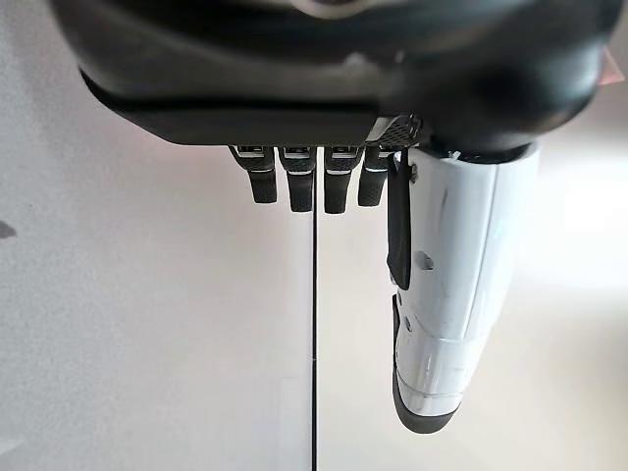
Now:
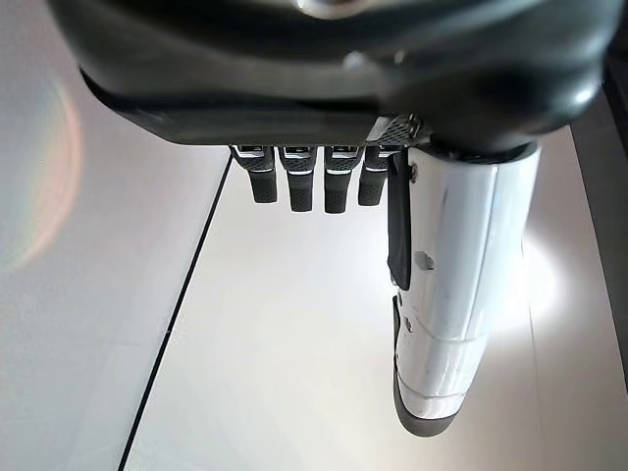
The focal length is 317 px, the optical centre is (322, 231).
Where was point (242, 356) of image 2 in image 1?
[387, 370]
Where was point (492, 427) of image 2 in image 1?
out of view
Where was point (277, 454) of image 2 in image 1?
[454, 462]
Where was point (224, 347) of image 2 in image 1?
[367, 365]
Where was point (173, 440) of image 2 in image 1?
[349, 459]
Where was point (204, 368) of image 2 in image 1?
[355, 388]
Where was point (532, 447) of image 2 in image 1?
out of view
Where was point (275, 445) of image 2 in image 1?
[449, 453]
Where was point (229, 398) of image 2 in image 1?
[388, 413]
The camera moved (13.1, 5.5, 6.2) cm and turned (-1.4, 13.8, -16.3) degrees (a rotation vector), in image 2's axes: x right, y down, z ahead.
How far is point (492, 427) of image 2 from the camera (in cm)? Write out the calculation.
Match in image 1: out of view, so can't triangulate
Estimated depth ≈ 148.4 cm
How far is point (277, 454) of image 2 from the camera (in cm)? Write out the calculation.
Match in image 1: (454, 462)
Lens distortion: small
Corrected for the turn = (454, 462) rotated by (1.4, -13.8, 16.3) degrees = (307, 456)
Parallax in x = 307 − 277 = 30 px
Pixels from centre = 307 − 322 = -15 px
Depth = (focal length × move right − pixels from centre × move ahead) / parallax = (317 × 13.1 − (-15) × 6.2) / 30 = (4152.7 − (-93)) / 30 = 4245.7 / 30 = 141.5 cm
